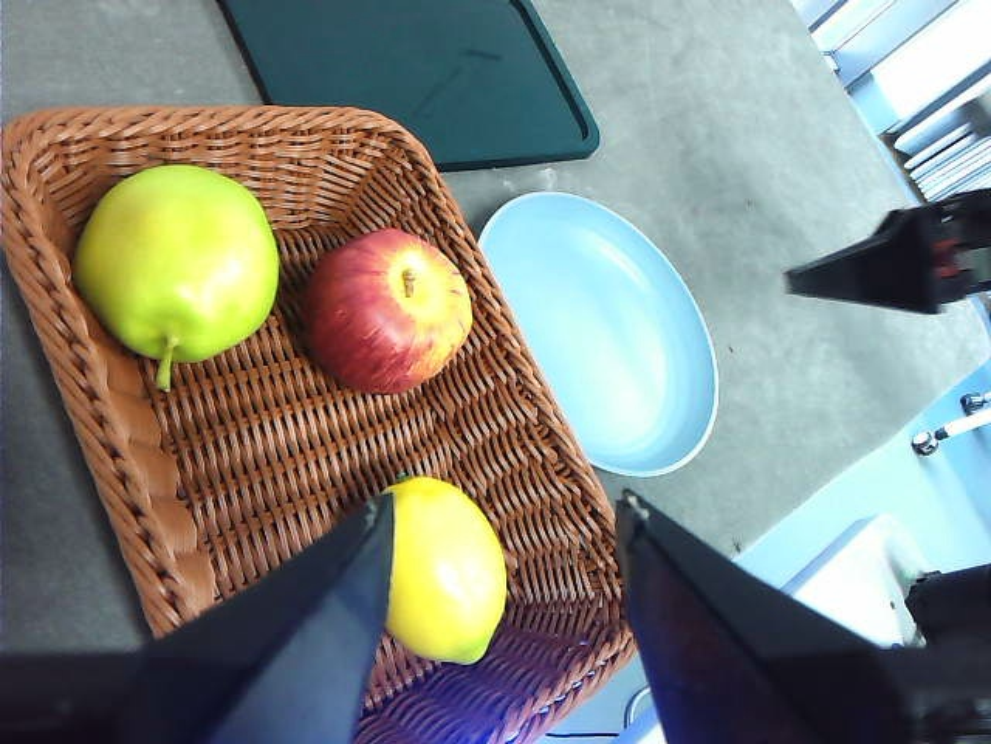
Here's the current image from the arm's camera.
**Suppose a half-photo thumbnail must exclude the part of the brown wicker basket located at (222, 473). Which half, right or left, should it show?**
right

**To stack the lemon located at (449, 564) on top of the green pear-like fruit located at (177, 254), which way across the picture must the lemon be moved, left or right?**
left

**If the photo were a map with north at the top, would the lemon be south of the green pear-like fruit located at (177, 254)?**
yes

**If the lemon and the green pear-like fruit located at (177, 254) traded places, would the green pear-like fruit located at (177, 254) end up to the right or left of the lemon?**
right

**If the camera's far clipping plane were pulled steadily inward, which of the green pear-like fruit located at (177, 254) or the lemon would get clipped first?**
the green pear-like fruit

